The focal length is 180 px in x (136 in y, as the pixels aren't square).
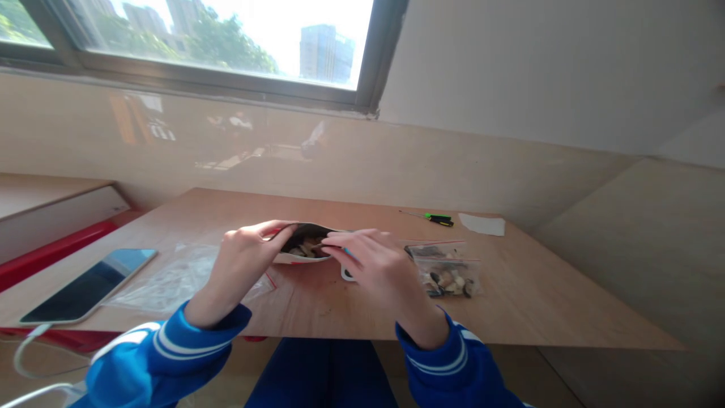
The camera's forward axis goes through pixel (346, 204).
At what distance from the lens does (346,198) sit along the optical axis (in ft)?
2.302

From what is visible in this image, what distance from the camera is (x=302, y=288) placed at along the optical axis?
1.212ft

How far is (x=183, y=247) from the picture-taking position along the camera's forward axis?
382mm

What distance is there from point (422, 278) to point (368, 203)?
390 millimetres

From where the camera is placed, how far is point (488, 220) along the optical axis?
0.696 metres

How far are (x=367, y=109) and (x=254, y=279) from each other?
1.875ft

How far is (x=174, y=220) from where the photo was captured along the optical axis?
499 mm

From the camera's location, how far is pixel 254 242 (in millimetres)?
199

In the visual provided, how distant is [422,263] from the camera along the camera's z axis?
1.378 ft

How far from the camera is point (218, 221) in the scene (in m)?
0.508

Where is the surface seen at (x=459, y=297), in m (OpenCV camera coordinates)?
(0.239, 0.261, 0.383)

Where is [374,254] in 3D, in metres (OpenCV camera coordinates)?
(0.026, 0.060, 0.167)

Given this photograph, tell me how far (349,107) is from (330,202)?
0.399 metres

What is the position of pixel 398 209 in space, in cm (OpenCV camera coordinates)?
(20.3, 2.1, 69.4)

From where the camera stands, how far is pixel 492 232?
2.078 ft

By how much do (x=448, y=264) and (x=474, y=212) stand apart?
1.432 ft
